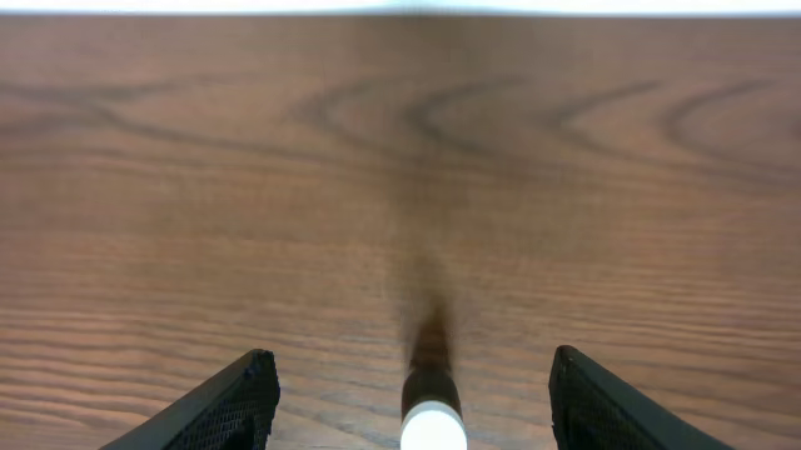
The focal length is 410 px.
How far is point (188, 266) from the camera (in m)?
0.32
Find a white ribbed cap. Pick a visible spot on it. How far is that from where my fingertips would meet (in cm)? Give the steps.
Where the fingertips would meet: pixel (400, 369), depth ≈ 9.5 cm
White ribbed cap: pixel (432, 429), depth ≈ 17.9 cm
Forward = object depth − fingertip depth = 17.9 − 9.5 = 8.4 cm
Right of the fingertips ≈ 1.3 cm
Down from the fingertips ≈ 5.6 cm
Distance = √(forward² + right² + down²) = √(8.4² + 1.3² + 5.6²) = 10.2 cm
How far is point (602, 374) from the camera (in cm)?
7.7
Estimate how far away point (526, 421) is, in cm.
27.9
